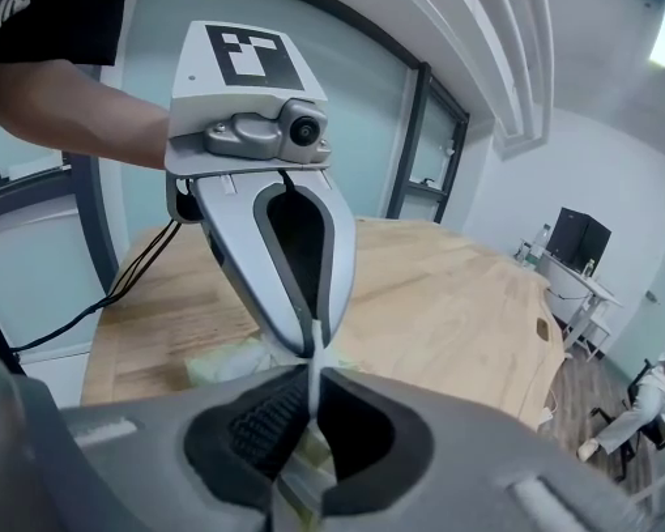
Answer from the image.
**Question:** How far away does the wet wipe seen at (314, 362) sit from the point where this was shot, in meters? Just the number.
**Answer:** 0.098

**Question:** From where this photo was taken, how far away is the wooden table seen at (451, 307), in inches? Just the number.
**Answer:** 13.3

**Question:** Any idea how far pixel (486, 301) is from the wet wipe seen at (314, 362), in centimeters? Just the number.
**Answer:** 45.9

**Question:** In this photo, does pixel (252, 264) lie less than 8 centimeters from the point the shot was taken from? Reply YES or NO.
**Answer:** NO

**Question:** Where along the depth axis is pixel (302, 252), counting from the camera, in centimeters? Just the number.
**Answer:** 13.2

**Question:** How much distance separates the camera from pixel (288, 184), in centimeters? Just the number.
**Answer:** 12.4

